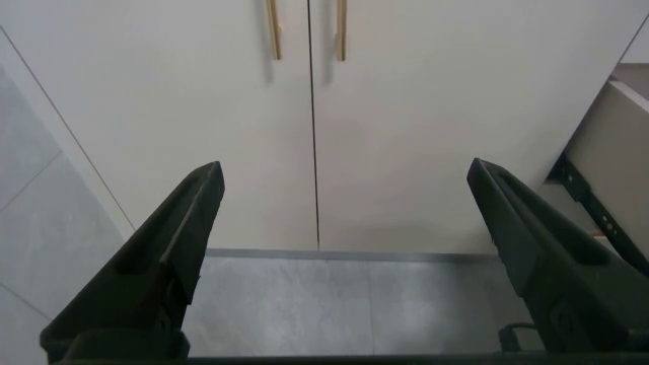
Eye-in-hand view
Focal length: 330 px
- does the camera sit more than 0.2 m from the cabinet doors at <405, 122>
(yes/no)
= Yes.
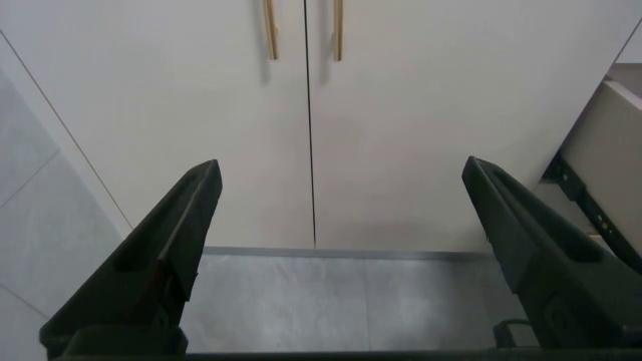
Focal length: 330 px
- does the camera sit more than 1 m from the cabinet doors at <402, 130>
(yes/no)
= No.
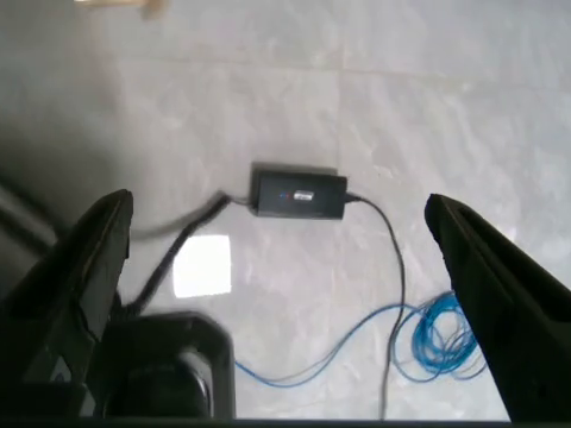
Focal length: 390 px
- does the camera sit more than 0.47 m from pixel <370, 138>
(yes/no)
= Yes.
